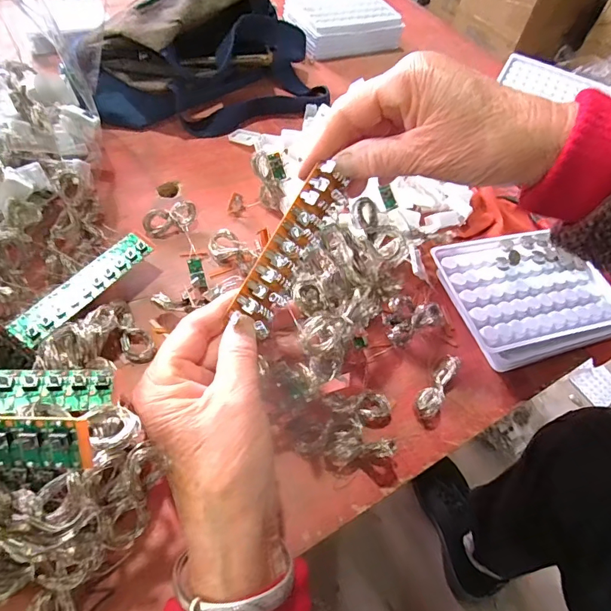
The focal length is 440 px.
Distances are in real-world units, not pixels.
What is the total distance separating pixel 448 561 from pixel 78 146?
30.50 inches

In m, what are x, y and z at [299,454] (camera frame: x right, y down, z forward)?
(-0.004, 0.091, 0.274)

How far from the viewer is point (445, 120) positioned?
0.720 feet

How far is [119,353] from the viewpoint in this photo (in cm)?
29.6

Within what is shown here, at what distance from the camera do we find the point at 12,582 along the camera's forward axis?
18.1 cm

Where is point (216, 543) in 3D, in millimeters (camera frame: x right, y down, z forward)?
(-38, 102, 192)

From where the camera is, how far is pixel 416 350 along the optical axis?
326 mm

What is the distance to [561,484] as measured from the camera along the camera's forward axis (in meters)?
0.399

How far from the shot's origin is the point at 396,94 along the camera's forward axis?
8.89 inches

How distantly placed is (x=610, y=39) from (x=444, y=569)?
1712 mm

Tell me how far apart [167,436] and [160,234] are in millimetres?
201

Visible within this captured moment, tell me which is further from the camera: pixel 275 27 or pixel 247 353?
pixel 275 27

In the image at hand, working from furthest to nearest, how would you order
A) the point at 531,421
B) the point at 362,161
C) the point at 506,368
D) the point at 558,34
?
1. the point at 558,34
2. the point at 531,421
3. the point at 506,368
4. the point at 362,161

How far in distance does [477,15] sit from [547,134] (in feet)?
5.591

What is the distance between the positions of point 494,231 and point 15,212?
1.236ft

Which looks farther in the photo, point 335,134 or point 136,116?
point 136,116

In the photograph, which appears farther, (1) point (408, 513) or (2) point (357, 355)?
(1) point (408, 513)

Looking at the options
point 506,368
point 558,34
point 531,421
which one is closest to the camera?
point 506,368

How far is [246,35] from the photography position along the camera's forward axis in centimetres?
46.9

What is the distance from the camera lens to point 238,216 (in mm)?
379

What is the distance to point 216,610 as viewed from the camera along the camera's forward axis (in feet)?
0.623

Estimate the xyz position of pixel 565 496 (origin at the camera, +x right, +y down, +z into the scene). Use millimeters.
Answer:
(231, 169, 396)

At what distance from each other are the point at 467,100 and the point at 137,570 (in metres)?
0.292
